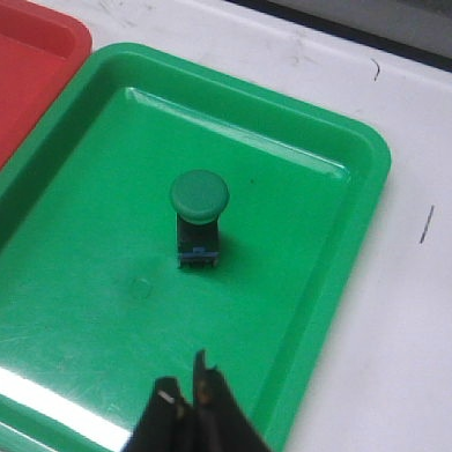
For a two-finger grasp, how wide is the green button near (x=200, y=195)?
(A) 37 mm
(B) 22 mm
(A)
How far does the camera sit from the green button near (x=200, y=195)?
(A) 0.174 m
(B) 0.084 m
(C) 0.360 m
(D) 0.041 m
(C)
